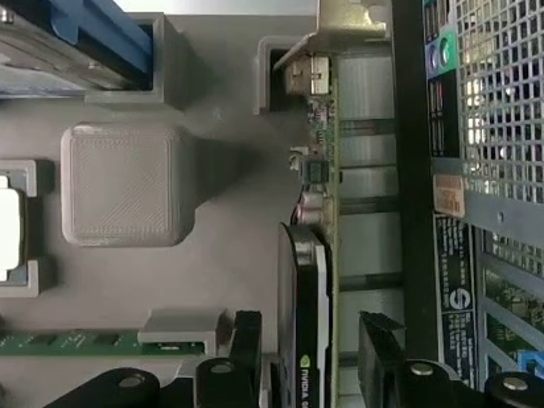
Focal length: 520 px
Query: Checking: how far is the gpu at [310, 242] from my camera right now, in meters? Number only.
Result: 0.191
Query: Depth-wise, the spot at [386, 41] or the spot at [178, 197]: which comes first?
Result: spot at [178, 197]
Query: Is the separation between the spot at [299, 299] and the camera under 0.4 meters? Write 1 for yes and 0 for no.
Result: 1
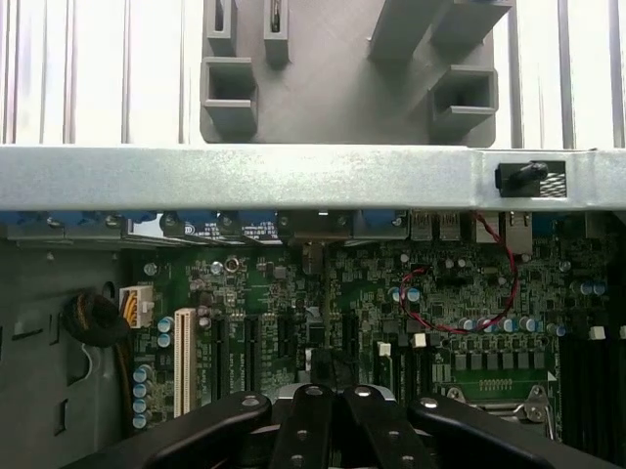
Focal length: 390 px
Query: Checking: how far is the green motherboard at [293, 303] from my camera right now, in meters? Number only.
Result: 0.246
Query: Is the separation between the spot at [509, 269] and the camera under 0.2 meters? Write 1 for yes and 0 for no.
Result: 0
